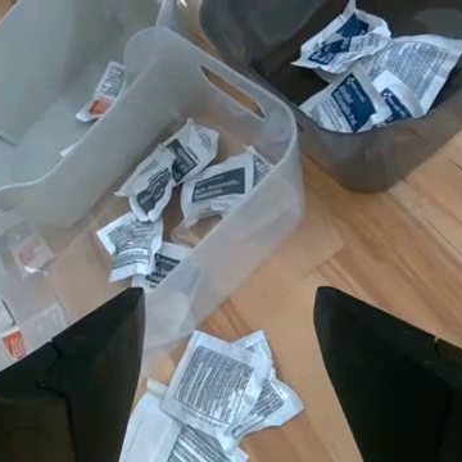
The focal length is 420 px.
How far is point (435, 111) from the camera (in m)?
0.191
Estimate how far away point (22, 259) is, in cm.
33.0
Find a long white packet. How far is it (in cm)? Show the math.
Position in the image: (212, 393)
Edge pixels: (196, 429), (234, 345)
Apparent span = √((234 − 196)² + (429 − 345)²) = 92 px
Real span ≈ 5.1 cm
Depth = focal length × real span ÷ apparent span = 420 × 5.1 ÷ 92 = 23.3 cm
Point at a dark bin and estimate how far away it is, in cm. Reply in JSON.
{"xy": [258, 30], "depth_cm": 28.6}
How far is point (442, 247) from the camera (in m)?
0.219
